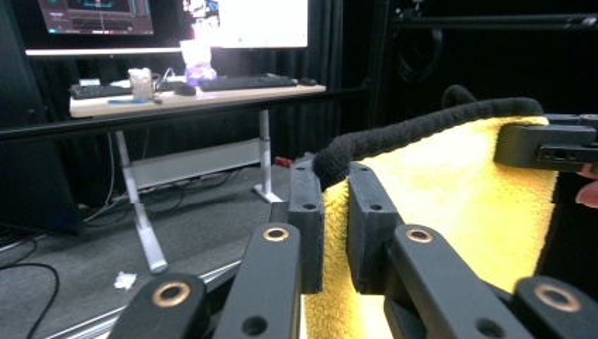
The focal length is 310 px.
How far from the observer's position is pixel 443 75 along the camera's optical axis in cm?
123.7

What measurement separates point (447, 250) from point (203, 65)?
149.6cm

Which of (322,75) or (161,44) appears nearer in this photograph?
(161,44)

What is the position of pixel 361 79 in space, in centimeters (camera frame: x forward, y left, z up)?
(147.4, -30.9, 43.1)

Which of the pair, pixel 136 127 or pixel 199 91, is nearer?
pixel 136 127

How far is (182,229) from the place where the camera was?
5.183 ft

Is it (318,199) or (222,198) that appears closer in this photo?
(318,199)

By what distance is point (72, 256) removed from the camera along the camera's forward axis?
1384 mm

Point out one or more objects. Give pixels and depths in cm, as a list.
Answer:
- white-legged desk [210,98]: 114.0 cm

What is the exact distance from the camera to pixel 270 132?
7.047 ft

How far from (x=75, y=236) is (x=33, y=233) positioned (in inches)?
14.19

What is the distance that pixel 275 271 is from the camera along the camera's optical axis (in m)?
0.059

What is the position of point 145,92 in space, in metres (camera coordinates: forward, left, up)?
(1.067, 0.533, 0.269)

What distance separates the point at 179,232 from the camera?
61.55 inches

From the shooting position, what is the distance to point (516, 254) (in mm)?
191

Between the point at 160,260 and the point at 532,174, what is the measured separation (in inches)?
56.09

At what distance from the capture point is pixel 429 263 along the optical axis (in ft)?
0.204

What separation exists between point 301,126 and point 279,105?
1.072m
